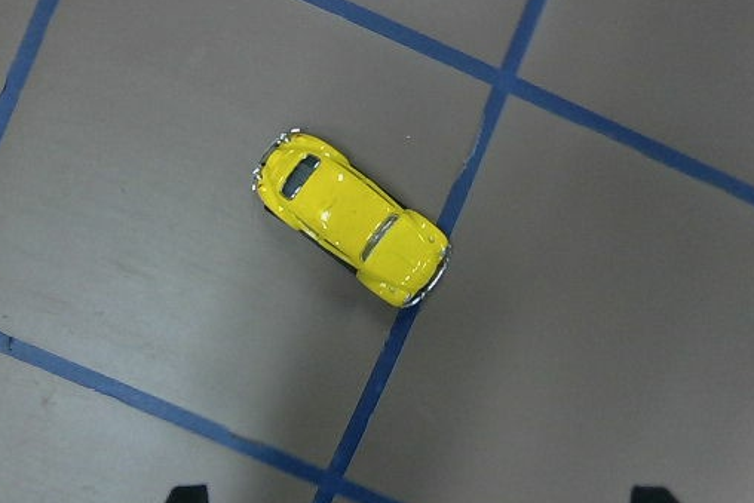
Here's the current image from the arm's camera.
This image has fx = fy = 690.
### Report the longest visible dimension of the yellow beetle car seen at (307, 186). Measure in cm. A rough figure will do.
About 11 cm

